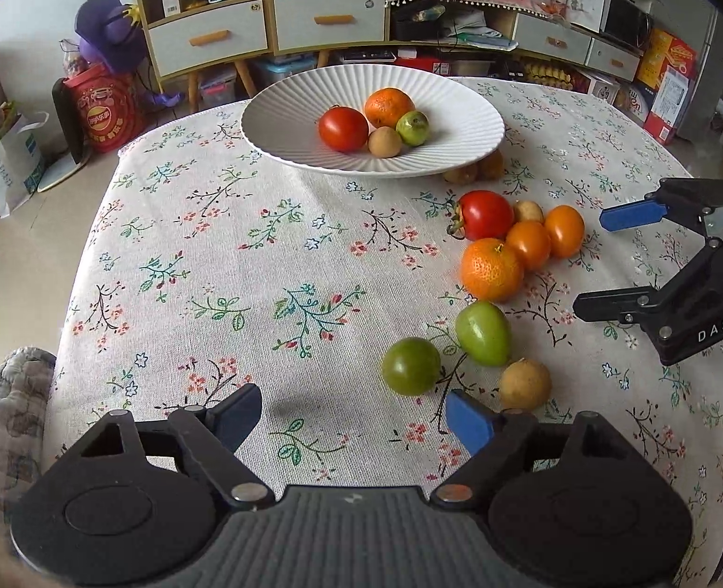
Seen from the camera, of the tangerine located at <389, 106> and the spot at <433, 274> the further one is the tangerine located at <389, 106>.
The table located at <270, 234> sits 219 millimeters from the camera.
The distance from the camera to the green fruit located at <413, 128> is 238 millimeters.
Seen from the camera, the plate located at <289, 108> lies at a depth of 272 millimeters.
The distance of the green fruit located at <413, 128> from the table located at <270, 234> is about 131 millimeters.
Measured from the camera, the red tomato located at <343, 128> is 237 millimeters away.
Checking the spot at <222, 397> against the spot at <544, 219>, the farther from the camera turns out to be the spot at <544, 219>.
